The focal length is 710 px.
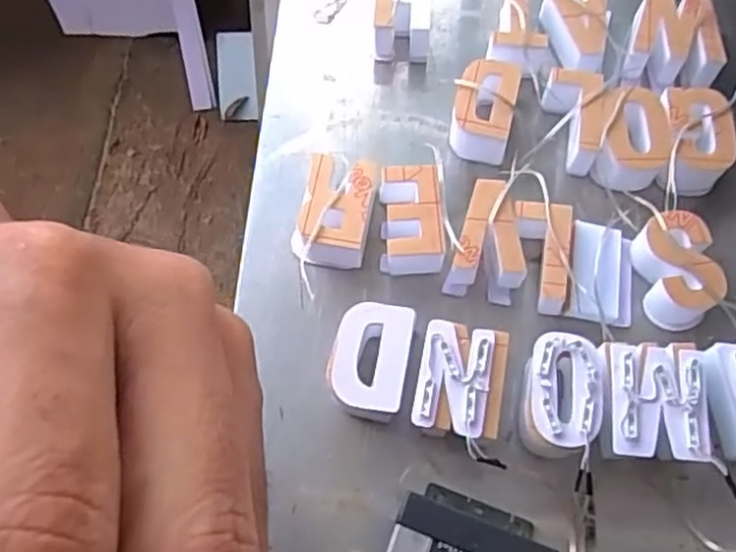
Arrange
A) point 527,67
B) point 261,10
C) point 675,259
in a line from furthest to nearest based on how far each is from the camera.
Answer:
point 261,10 > point 527,67 > point 675,259

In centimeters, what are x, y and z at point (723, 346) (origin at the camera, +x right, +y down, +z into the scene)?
(27.8, 5.5, 55.4)

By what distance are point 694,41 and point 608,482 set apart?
41.5cm

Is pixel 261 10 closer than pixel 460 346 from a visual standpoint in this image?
No

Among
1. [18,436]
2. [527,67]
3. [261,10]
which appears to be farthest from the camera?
[261,10]

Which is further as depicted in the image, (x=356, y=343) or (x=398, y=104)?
(x=398, y=104)

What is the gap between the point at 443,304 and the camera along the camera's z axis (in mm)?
620

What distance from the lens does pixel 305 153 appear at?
0.678 m

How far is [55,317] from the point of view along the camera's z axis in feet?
0.327

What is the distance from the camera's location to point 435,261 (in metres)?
0.619

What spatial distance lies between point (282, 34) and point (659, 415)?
50.9 cm

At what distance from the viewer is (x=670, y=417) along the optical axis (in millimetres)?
533

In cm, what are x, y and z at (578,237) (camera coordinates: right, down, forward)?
(18.5, -3.4, 62.5)

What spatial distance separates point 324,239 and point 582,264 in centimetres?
22.7

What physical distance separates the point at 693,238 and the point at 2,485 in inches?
23.56

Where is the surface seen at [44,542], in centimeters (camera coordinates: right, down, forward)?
(-3.7, 3.1, 8.5)

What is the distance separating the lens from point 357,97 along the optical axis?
696 mm

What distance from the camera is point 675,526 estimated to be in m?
0.547

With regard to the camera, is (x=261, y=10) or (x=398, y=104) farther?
(x=261, y=10)

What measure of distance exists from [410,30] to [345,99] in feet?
0.310

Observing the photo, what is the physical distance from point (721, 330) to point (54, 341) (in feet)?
1.987

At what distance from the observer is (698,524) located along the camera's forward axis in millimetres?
546

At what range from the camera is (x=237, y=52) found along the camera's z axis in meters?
1.627
